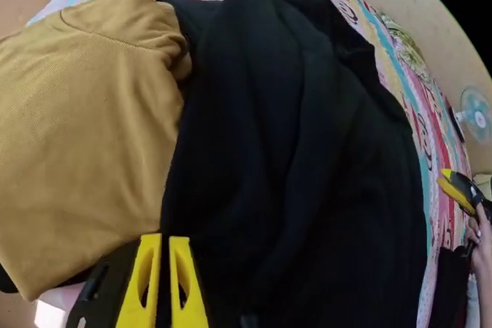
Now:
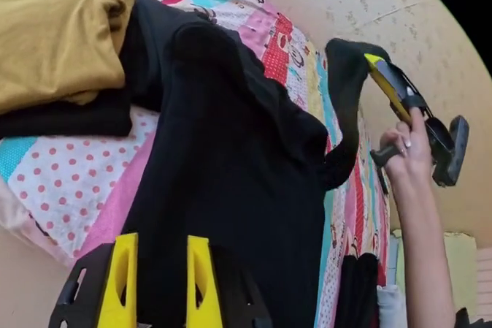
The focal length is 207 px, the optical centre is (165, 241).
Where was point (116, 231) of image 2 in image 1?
hidden
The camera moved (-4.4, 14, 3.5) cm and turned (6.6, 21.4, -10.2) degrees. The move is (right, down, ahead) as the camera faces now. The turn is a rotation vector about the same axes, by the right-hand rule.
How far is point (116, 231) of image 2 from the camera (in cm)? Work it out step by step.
In image 1: hidden, so can't triangulate
Depth by eye ≈ 24.9 cm
